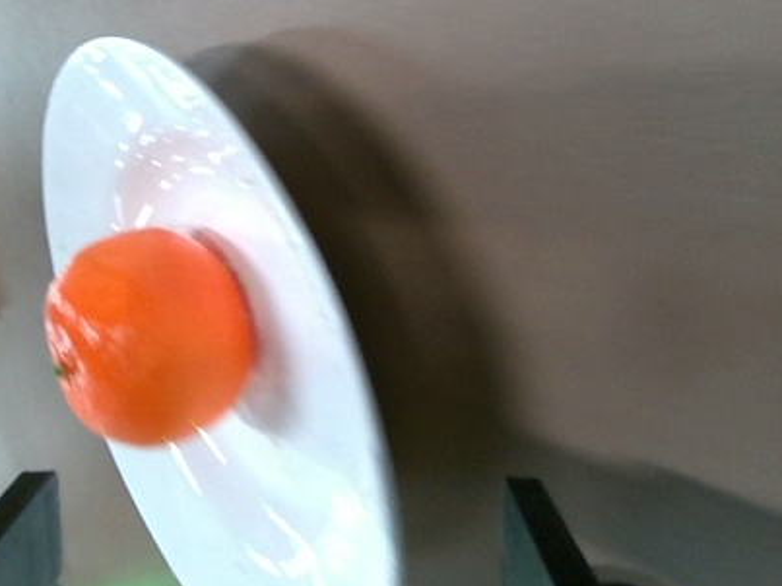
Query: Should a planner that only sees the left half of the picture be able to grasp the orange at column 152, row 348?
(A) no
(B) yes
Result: (B)
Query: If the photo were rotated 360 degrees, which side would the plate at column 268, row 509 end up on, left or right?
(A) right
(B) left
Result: (B)
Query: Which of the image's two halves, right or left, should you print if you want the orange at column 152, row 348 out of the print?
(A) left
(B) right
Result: (B)
